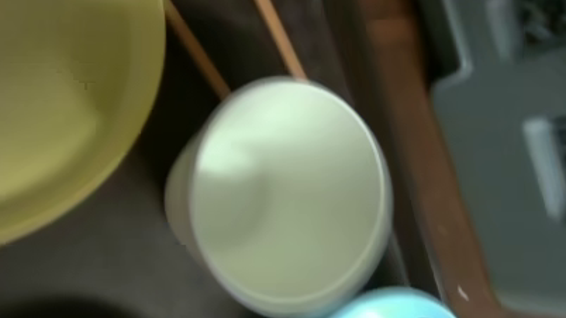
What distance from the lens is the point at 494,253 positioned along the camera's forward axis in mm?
300

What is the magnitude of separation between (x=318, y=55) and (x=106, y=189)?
0.448 ft

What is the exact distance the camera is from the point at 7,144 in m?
0.19

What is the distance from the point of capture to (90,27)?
21.1 centimetres

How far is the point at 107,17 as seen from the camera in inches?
8.43

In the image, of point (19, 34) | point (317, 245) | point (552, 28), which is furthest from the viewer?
point (552, 28)

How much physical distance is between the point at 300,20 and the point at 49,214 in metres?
0.16

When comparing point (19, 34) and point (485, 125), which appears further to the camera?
point (485, 125)

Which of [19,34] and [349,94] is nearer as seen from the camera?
[19,34]

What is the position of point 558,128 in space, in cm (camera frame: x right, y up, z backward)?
(14.6, 1.6, -24.4)

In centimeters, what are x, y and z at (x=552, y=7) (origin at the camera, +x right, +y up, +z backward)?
(13.1, 7.4, -22.7)

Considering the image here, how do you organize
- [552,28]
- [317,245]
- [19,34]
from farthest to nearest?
[552,28], [19,34], [317,245]

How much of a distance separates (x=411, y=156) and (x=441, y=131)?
1.21 inches

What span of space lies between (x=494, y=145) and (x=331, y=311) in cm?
14.5

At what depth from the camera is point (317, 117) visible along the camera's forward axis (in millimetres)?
172

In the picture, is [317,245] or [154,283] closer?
[317,245]

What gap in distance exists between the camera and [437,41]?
0.953 feet

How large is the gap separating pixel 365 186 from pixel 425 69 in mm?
157

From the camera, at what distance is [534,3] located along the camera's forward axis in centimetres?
23.5

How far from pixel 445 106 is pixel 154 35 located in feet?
0.60

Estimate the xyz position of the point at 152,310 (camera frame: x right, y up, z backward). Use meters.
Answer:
(-0.061, -0.071, -0.210)

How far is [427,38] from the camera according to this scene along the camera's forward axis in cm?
30.2

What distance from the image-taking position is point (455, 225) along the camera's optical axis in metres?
0.30
